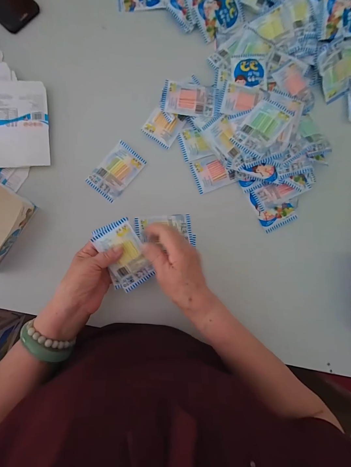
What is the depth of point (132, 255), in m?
0.336
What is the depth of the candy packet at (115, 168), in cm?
41.1
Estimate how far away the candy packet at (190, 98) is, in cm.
41.2
